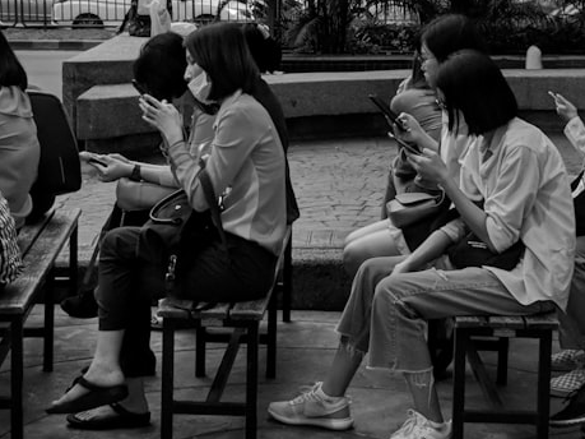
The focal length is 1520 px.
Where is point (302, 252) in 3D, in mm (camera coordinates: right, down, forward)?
(52, 166, 7781)

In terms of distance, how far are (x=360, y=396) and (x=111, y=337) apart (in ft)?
3.64

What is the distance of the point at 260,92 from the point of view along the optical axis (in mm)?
5885

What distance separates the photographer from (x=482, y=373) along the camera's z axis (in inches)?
240

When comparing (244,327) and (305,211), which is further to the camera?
(305,211)

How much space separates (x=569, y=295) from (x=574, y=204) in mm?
453

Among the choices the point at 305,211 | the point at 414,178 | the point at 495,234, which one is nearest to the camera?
the point at 495,234

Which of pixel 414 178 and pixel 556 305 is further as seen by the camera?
pixel 414 178

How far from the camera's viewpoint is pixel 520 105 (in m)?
12.7

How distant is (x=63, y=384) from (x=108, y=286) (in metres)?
0.88

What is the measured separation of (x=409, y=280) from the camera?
5.45m

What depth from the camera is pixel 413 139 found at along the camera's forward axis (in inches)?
222

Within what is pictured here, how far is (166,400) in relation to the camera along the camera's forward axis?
5.50 m

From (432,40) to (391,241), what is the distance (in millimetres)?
883

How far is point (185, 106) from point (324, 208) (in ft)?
6.62

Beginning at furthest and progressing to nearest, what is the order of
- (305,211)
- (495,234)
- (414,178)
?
(305,211)
(414,178)
(495,234)

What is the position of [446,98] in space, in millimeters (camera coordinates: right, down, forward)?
(556, -434, 5475)

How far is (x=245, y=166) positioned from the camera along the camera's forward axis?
5.77 meters

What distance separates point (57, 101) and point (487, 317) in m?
2.60

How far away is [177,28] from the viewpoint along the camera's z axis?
11.1 m

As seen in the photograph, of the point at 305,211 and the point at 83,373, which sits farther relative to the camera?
the point at 305,211

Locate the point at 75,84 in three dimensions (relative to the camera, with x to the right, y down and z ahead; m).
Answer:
(-1.65, -1.02, 11.62)

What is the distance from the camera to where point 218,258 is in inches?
222
